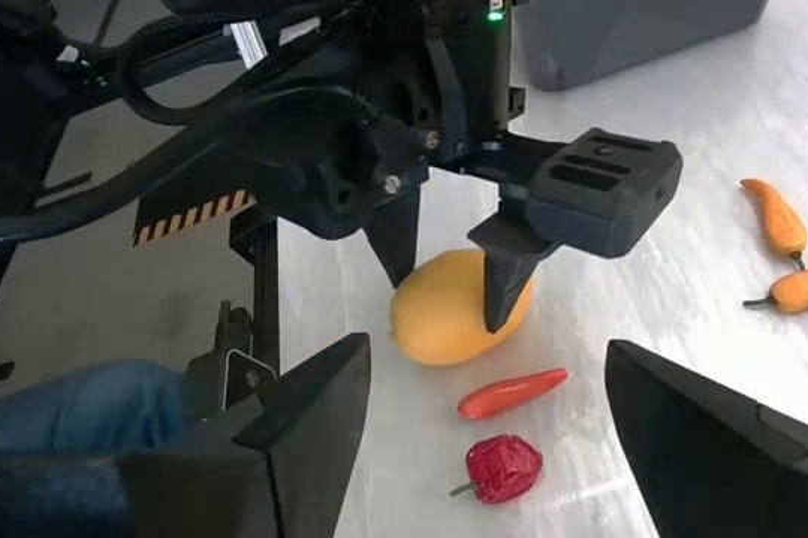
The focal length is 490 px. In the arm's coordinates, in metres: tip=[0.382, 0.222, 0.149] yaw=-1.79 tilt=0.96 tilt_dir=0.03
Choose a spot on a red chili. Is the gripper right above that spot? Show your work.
Red chili: pixel (503, 461)
Going straight down, the gripper lands at: (574, 470)
Error right in the image ≈ -0.029 m
Error up in the image ≈ 0.002 m
Image right, in the arm's axes = (cos(yaw), sin(yaw)) = (cos(-1.79), sin(-1.79)) = (-0.217, -0.976)
Image up, in the arm's axes = (-sin(yaw), cos(yaw)) = (0.976, -0.217)
Move = error right × image right + error up × image up = -0.029 × (-0.217, -0.976) + 0.002 × (0.976, -0.217) = (0.008, 0.028) m
New position = tip + move = (0.382, 0.222) + (0.008, 0.028) = (0.390, 0.250) m
Length of the move = √(0.008² + 0.028²) = 0.029 m
Lined up (within 0.02 m)? 0.029 ≥ 0.02, so no
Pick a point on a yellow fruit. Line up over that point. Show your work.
Yellow fruit: pixel (440, 334)
Going straight down, the gripper lands at: (574, 470)
Error right in the image ≈ -0.051 m
Error up in the image ≈ 0.057 m
Image right, in the arm's axes = (cos(yaw), sin(yaw)) = (cos(-1.79), sin(-1.79)) = (-0.217, -0.976)
Image up, in the arm's axes = (-sin(yaw), cos(yaw)) = (0.976, -0.217)
Move = error right × image right + error up × image up = -0.051 × (-0.217, -0.976) + 0.057 × (0.976, -0.217) = (0.067, 0.037) m
New position = tip + move = (0.382, 0.222) + (0.067, 0.037) = (0.449, 0.259) m
Length of the move = √(0.067² + 0.037²) = 0.077 m
Lined up before the move (within 0.02 m)? 0.077 ≥ 0.02, so no
